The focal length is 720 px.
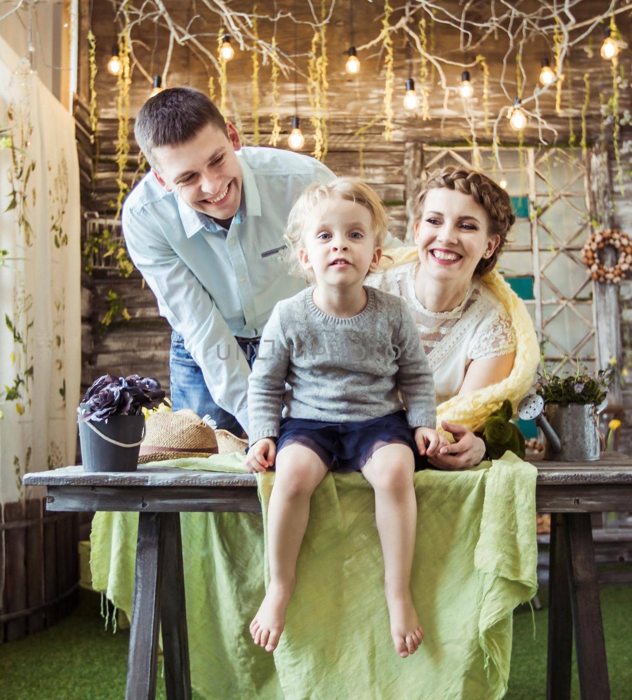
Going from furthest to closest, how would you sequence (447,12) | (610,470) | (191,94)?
(447,12) → (191,94) → (610,470)

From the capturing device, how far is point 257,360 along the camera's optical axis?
1469mm

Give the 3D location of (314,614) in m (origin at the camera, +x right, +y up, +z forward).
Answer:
(0.00, -0.51, 1.40)

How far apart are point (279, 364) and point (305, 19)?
13.3 ft

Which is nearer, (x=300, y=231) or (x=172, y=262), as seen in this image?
(x=300, y=231)

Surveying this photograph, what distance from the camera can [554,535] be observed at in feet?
5.76

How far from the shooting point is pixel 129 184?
4719 mm

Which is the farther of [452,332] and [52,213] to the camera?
[52,213]

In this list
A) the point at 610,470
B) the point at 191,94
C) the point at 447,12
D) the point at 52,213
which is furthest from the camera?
the point at 447,12

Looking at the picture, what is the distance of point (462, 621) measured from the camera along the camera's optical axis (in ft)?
4.50

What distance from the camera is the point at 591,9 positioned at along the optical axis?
489 cm

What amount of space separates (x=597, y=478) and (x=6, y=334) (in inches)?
84.3

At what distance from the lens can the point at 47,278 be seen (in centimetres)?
295

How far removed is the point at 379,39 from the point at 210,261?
126 inches

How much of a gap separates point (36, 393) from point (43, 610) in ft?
2.84

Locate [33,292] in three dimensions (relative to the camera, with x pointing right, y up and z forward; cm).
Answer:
(-112, 23, 284)

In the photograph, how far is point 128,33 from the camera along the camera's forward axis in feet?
14.9

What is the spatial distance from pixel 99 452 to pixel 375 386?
558 millimetres

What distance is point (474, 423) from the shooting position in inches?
62.3

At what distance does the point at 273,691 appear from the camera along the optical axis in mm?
1745

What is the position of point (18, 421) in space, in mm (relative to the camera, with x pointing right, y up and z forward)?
(-1122, -268, 2703)

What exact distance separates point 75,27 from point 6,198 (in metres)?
2.29
